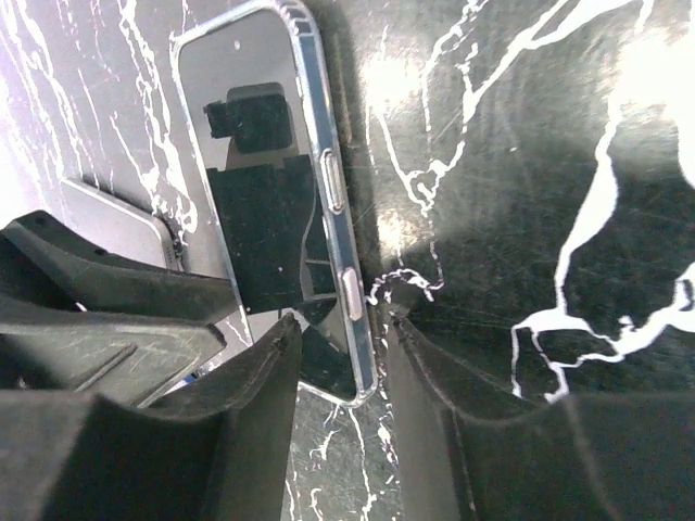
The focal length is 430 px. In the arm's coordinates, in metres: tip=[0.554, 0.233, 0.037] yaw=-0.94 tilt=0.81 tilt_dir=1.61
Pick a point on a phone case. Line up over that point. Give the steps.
Phone case: pixel (300, 24)
Going straight down, the gripper lands at: (354, 314)
Error right in the picture: about -0.020 m
Error up in the picture: about 0.093 m
Picture right, in the arm's axes = (cos(yaw), sin(yaw)) = (cos(-0.94), sin(-0.94)) = (0.590, -0.808)
Picture up, in the arm's axes = (-sin(yaw), cos(yaw)) = (0.808, 0.590)
Move = error right * picture right + error up * picture up = -0.020 * (0.590, -0.808) + 0.093 * (0.808, 0.590) = (0.063, 0.071) m
Target = tip + move = (0.554, 0.233) + (0.063, 0.071) = (0.617, 0.304) m
Distance to move = sqrt(0.063^2 + 0.071^2) = 0.095 m
Lined up to begin with (within 0.02 m)? 0.095 >= 0.02, so no
